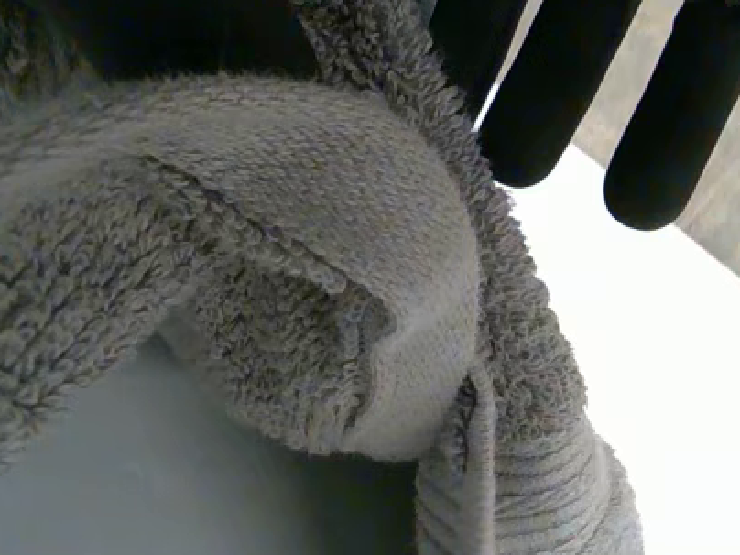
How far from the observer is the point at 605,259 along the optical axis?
1.568ft

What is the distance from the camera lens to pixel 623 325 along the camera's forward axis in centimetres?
40.2

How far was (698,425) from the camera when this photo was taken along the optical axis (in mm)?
347

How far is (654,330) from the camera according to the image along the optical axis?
1.371 feet

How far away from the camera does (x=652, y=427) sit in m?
0.324

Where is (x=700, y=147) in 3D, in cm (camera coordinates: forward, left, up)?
(11.8, -5.7, 2.2)

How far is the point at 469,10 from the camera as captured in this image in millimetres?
130

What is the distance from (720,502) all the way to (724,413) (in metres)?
0.084

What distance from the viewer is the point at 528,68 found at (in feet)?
0.422

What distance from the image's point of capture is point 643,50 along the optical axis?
66.6 centimetres

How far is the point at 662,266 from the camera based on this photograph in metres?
0.531

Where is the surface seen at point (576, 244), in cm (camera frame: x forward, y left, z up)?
(47.2, -13.7, 2.2)

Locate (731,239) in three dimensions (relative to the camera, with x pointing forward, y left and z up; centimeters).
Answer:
(62.9, -32.8, 3.4)
